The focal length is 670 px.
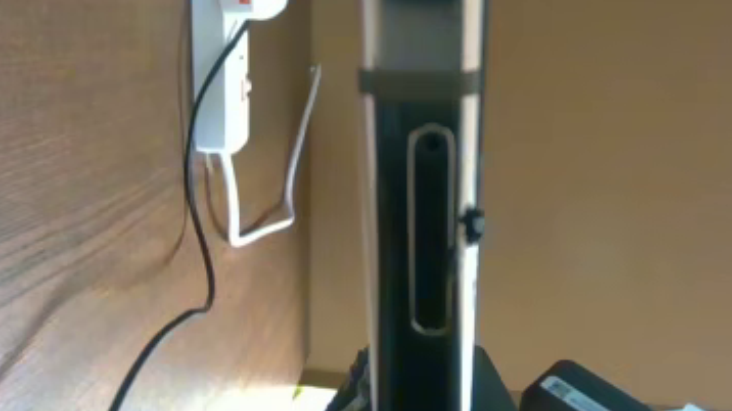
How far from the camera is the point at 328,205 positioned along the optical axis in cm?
93.1

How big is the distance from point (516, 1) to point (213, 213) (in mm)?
473

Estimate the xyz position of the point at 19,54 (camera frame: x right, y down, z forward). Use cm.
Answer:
(-15.1, -6.7, 30.1)

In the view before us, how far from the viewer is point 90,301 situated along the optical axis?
0.380 meters

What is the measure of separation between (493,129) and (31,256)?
0.626m

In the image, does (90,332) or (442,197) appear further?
(90,332)

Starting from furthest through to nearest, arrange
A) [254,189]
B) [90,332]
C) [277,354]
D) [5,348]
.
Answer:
1. [277,354]
2. [254,189]
3. [90,332]
4. [5,348]

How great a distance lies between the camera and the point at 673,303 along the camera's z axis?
2.887ft

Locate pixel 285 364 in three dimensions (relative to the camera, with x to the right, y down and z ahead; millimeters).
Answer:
(-98, 197, 862)

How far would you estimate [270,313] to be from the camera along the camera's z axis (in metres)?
0.774

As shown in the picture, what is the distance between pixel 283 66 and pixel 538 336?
505 mm

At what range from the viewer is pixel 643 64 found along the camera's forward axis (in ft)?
2.614

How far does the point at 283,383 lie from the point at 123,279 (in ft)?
1.561

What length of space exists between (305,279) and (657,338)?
492 mm

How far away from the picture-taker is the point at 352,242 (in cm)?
94.3

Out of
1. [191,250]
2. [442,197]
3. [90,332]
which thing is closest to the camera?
[442,197]

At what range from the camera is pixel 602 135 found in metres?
0.829

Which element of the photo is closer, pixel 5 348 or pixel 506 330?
pixel 5 348

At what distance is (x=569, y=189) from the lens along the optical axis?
2.803ft

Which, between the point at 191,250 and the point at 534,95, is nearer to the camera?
the point at 191,250

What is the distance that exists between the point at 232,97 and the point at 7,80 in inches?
8.69

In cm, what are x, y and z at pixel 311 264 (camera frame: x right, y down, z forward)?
(-7.4, 8.2, 96.1)

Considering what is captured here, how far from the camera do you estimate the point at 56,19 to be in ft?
1.067
